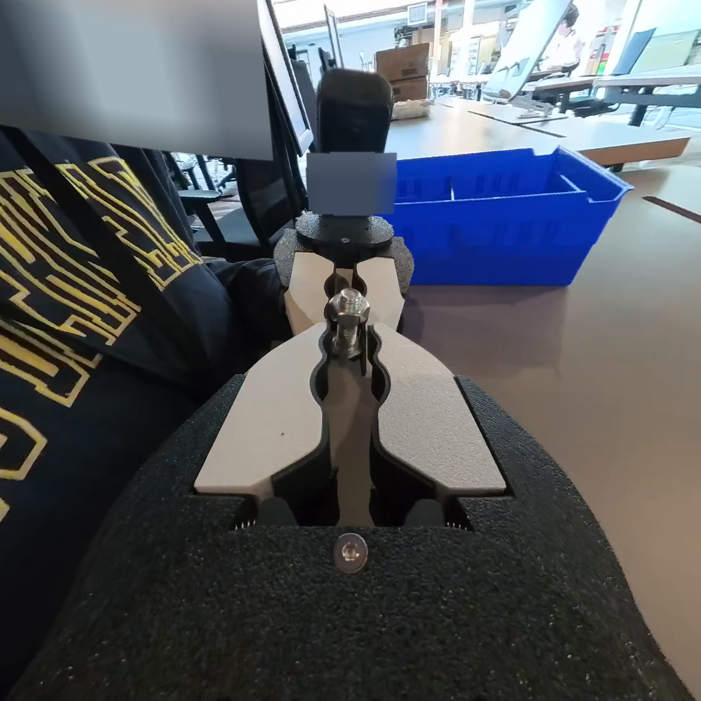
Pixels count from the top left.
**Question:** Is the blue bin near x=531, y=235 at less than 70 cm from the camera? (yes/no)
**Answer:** yes

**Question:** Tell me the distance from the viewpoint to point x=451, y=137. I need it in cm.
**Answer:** Close to 91.1 cm.

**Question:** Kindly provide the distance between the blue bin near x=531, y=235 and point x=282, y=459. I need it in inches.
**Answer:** Close to 13.3 in.

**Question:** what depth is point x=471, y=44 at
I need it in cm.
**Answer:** That's 475.1 cm.

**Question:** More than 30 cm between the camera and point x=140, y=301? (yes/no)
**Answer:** no

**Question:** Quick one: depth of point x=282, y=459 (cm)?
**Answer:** Somewhere near 6.8 cm.

